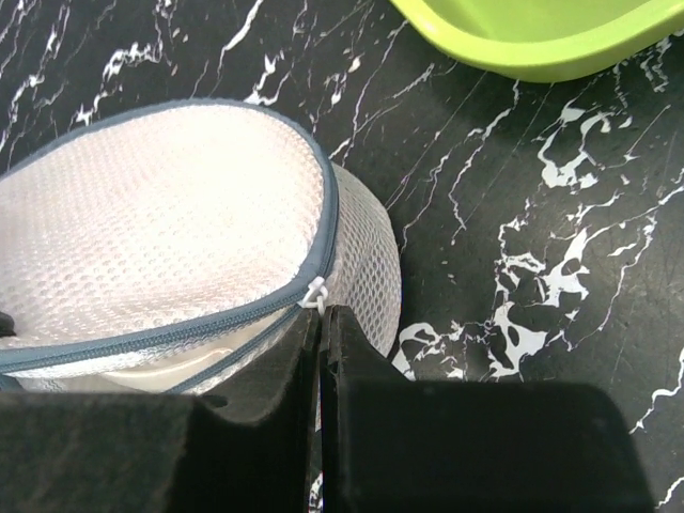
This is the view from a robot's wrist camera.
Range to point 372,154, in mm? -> 266
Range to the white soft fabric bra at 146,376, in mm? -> 141
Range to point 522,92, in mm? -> 232
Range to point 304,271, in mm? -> 143
